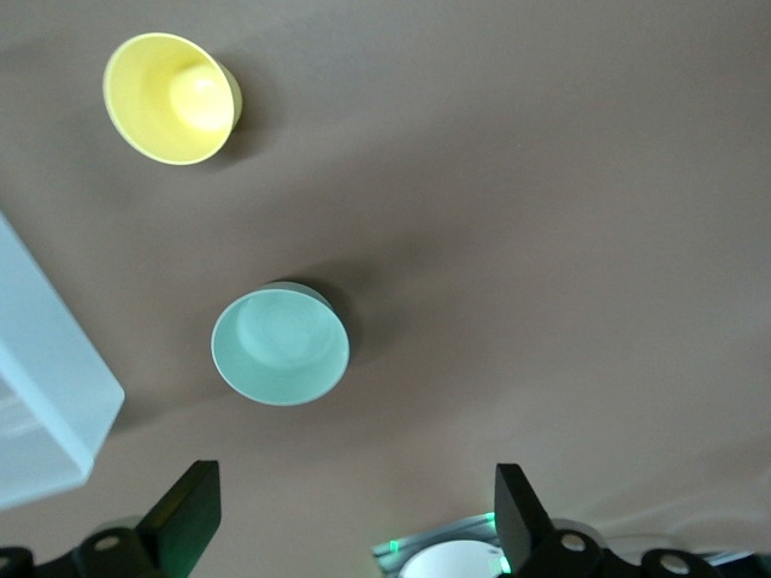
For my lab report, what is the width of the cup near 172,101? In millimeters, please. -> 102 millimeters
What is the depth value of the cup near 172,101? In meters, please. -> 0.362 meters
